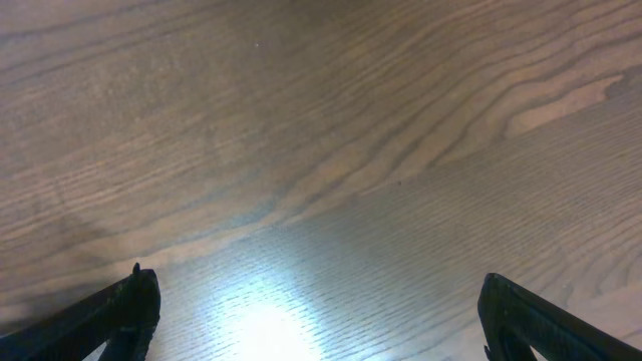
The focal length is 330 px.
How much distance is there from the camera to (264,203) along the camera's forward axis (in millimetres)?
291

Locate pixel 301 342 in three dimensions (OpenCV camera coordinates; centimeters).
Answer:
(-1.6, 15.3, 30.4)

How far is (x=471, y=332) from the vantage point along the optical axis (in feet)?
1.02

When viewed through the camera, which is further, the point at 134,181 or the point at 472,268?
the point at 472,268

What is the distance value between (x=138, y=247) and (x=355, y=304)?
0.20 metres

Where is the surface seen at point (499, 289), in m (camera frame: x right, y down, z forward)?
(0.048, 0.029, 0.086)

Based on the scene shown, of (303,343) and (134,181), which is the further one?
(303,343)

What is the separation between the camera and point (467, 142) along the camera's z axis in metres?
0.29

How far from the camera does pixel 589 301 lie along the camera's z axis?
31.5 centimetres

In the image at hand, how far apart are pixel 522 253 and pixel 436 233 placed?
8.7 cm

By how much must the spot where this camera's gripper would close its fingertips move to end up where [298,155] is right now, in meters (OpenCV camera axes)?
(-0.017, -0.055, 0.194)

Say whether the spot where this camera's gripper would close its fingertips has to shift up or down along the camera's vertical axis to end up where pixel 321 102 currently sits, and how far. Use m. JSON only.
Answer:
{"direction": "up", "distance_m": 0.102}

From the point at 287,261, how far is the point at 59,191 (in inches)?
8.21

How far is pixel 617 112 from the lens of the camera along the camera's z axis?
0.30 m

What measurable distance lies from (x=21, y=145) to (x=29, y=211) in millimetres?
57

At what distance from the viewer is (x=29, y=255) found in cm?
28.5

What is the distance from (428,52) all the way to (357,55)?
63 mm

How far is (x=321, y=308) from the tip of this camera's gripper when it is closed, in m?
0.22

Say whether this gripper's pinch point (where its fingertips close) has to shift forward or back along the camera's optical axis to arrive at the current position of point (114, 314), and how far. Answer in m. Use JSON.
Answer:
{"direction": "back", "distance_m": 0.020}

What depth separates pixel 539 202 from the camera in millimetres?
303

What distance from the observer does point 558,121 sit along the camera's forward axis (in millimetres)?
297

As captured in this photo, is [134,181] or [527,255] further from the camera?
[527,255]

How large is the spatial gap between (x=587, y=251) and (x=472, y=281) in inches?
4.54

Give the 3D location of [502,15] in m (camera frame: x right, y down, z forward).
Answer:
(0.163, -0.145, 0.286)

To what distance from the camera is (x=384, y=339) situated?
0.31m
